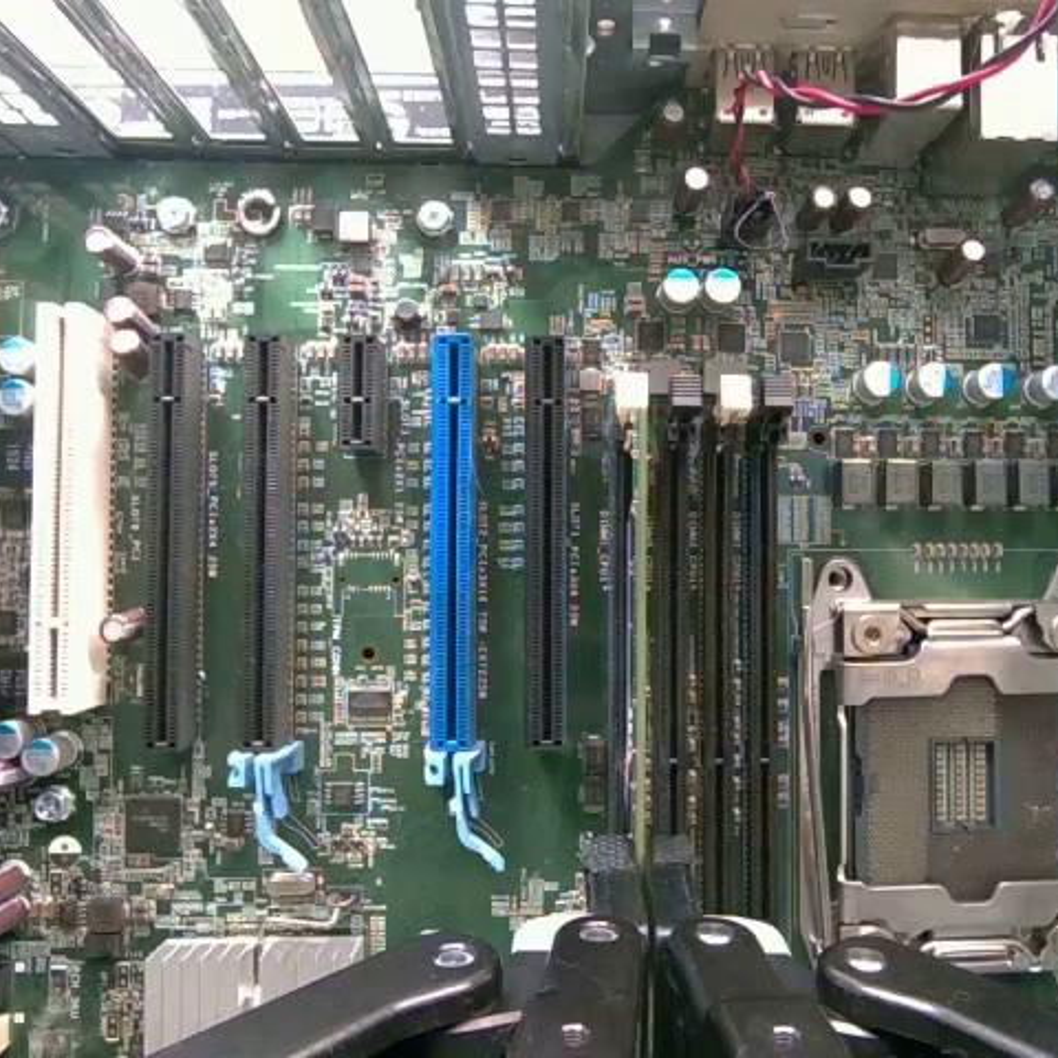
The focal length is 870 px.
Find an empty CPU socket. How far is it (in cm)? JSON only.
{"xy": [964, 772], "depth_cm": 19.8}
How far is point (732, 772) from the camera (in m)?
0.195
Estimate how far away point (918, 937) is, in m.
0.195
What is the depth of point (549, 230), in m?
0.201
